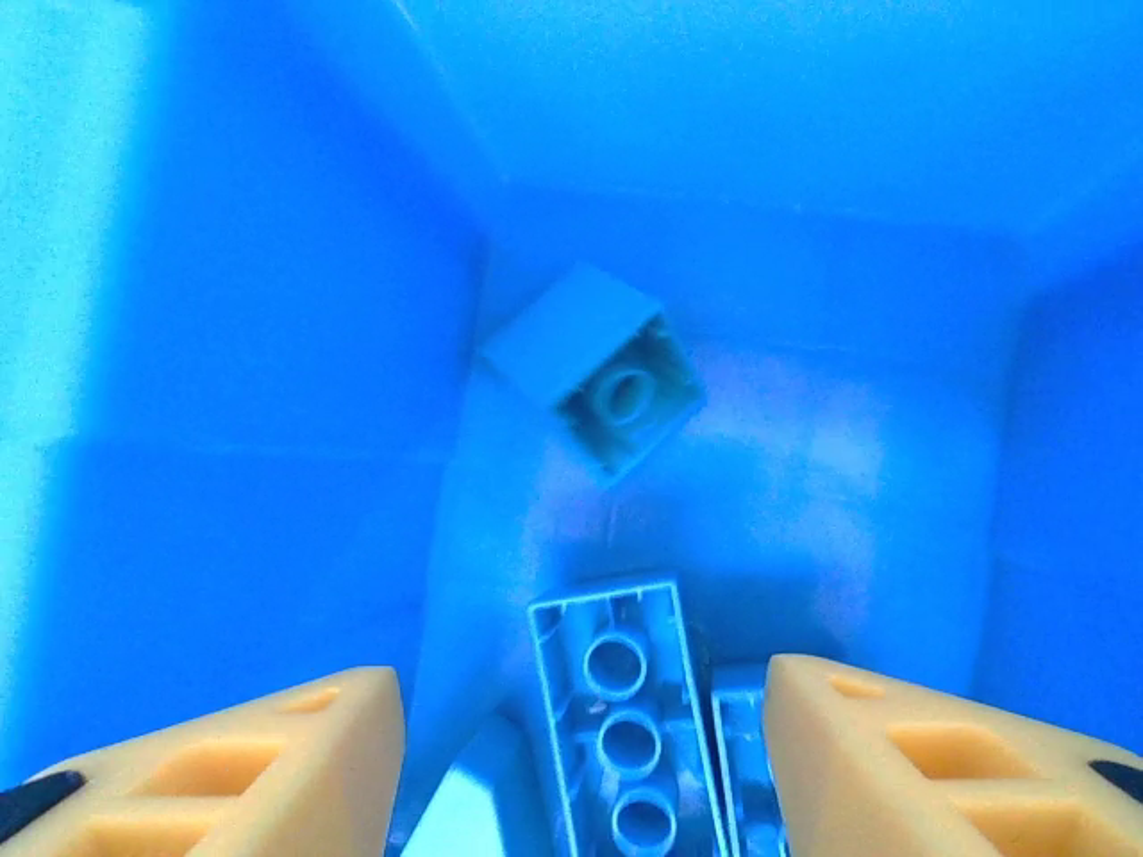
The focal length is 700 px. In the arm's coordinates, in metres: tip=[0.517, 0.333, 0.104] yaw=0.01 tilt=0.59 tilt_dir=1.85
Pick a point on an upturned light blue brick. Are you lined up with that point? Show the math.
Upturned light blue brick: pixel (617, 723)
Spot straight below the gripper: (626, 630)
Gap right in the image ≈ -0.002 m
Gap up in the image ≈ -0.020 m
Image right, in the arm's axes = (cos(yaw), sin(yaw)) = (cos(0.01), sin(0.01)) = (1.000, 0.010)
Image up, in the arm's axes = (-sin(yaw), cos(yaw)) = (-0.010, 1.000)
Move = gap right · image right + gap up · image up = -0.002 · (1.000, 0.010) + (-0.020) · (-0.010, 1.000) = (-0.002, -0.020) m
New position = tip + move = (0.517, 0.333) + (-0.002, -0.020) = (0.515, 0.313) m
Length of the move = √((-0.002)² + (-0.020)²) = 0.02010 m
Lined up (within 0.02 m)? 0.02010 ≥ 0.02, so no
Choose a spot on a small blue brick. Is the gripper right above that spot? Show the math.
Small blue brick: pixel (617, 386)
Spot straight below the gripper: (626, 630)
Gap right in the image ≈ 0.000 m
Gap up in the image ≈ 0.053 m
Image right, in the arm's axes = (cos(yaw), sin(yaw)) = (cos(0.01), sin(0.01)) = (1.000, 0.010)
Image up, in the arm's axes = (-sin(yaw), cos(yaw)) = (-0.010, 1.000)
Move = gap right · image right + gap up · image up = 0.000 · (1.000, 0.010) + 0.053 · (-0.010, 1.000) = (-0.001, 0.053) m
New position = tip + move = (0.517, 0.333) + (-0.001, 0.053) = (0.516, 0.386) m
Length of the move = √((-0.001)² + 0.053²) = 0.053 m
Lined up (within 0.02 m)? 0.053 ≥ 0.02, so no
